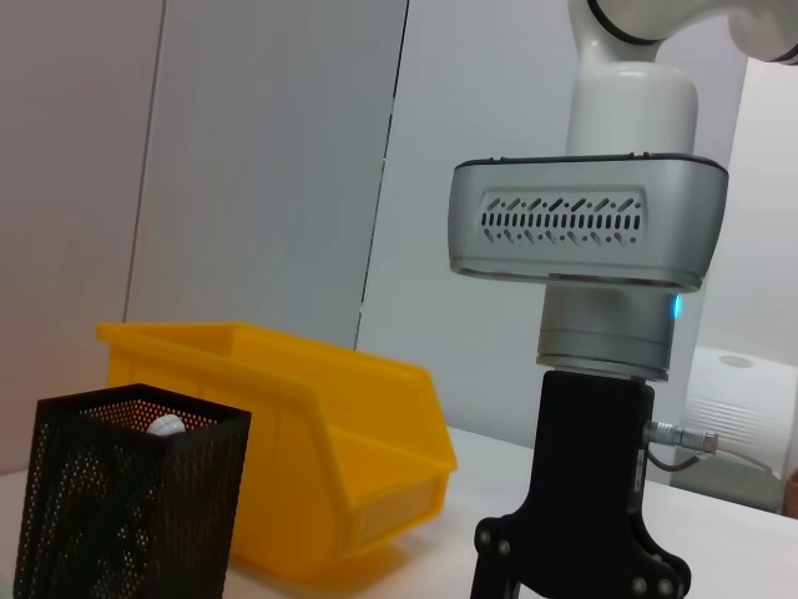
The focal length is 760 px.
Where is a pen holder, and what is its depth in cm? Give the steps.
Pixel: (125, 499)
Endpoints: (27, 484), (235, 512)
Span in the image = √((235 − 27)² + (512 − 484)²) = 210 px
Physical span ≈ 9.7 cm
Distance = focal length × physical span / span in the image = 760 × 9.7 / 210 = 35.1 cm
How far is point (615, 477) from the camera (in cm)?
28.8
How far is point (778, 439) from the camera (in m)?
2.58
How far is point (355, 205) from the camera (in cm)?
93.0
